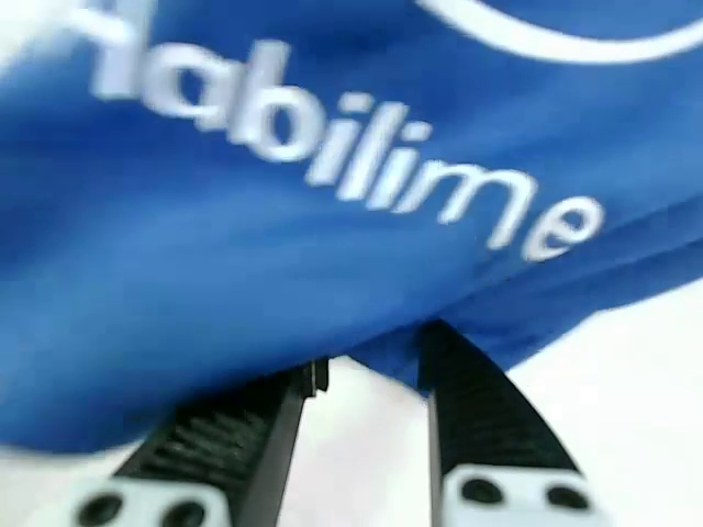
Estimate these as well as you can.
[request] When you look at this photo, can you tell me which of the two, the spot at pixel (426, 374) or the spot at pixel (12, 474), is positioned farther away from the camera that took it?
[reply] the spot at pixel (12, 474)
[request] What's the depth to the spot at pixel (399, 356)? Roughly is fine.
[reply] ~138 mm
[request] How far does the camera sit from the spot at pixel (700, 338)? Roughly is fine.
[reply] ~133 mm
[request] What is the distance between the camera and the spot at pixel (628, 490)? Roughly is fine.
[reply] ~154 mm
